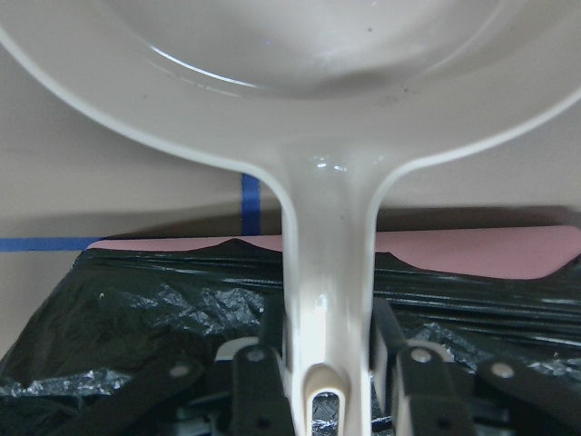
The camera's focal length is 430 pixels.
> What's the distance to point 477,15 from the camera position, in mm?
170
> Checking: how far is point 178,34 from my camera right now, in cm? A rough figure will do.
17
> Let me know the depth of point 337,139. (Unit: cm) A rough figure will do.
15
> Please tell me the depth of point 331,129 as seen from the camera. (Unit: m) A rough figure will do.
0.16
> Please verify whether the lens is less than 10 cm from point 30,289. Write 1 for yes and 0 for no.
0
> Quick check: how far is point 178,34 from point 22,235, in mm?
148
